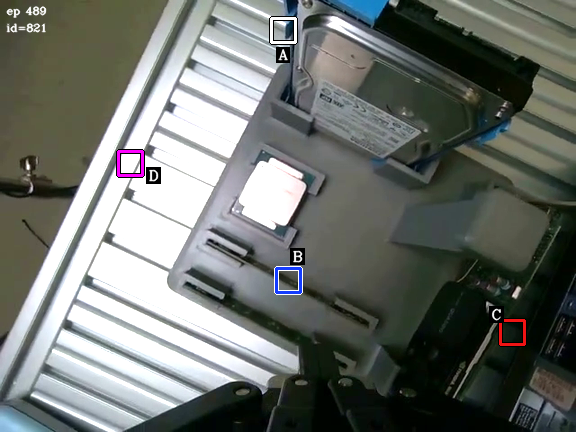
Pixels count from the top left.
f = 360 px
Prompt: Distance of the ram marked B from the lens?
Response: 10.9 in.

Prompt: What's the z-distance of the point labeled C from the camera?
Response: 11.5 in.

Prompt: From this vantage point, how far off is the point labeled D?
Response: 11.6 in.

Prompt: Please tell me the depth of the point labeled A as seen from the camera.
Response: 11.7 in.

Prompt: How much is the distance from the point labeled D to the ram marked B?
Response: 6.4 in.

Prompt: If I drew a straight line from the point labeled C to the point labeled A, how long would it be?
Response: 12.5 in.

